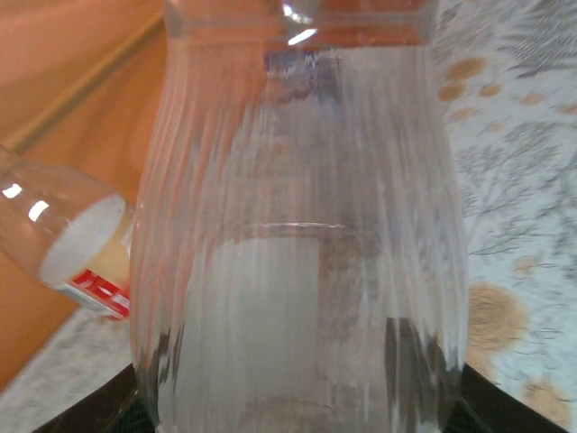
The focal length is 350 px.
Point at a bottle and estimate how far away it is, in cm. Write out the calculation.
Location: (65, 223)
Endpoints: (40, 281), (89, 177)
Span in the image = √((89 − 40)² + (281 − 177)²) = 115 px
Real span ≈ 5.9 cm
Distance = focal length × real span ÷ span in the image = 350 × 5.9 ÷ 115 = 18.0 cm
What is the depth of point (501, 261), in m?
0.236
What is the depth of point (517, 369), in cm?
19.5
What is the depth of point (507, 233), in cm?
24.7
